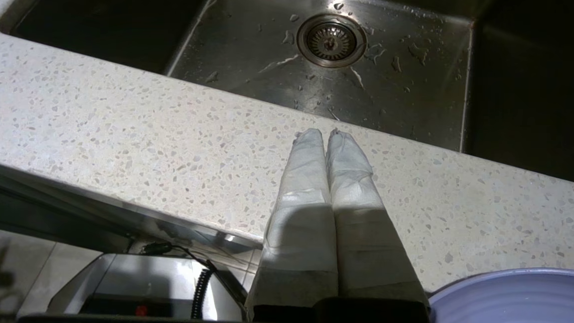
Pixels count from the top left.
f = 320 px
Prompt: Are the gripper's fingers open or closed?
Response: Closed, or nearly so

Prompt: Is the spot at (407, 160) at a shallower depth than the lilac plate near (525, 303)?
Response: no

Prompt: How far is the sink near (321, 76) from where the picture was taken?
Response: around 21.2 inches

Prompt: The spot at (120, 125) or the spot at (452, 258), farther from camera?
Response: the spot at (120, 125)

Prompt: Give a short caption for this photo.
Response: Gripper over a speckled kitchen counter

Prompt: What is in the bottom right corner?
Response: Part of a round lilac dish

